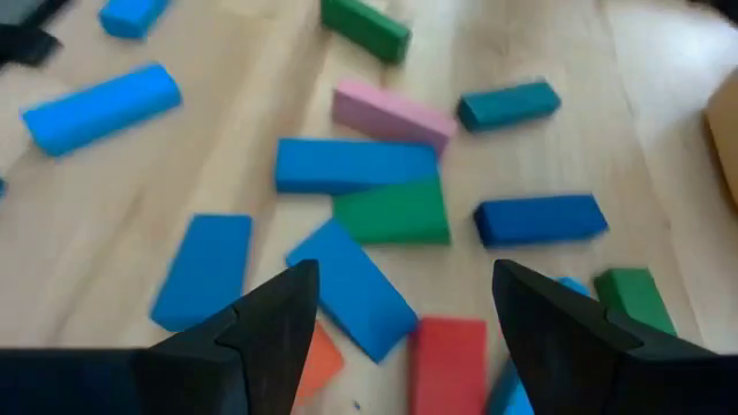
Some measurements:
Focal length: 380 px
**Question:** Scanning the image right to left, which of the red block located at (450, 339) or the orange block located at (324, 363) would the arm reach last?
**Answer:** The orange block

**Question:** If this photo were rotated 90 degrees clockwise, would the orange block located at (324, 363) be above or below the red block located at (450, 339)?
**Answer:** Above

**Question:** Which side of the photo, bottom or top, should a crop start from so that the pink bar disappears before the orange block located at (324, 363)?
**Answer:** Top

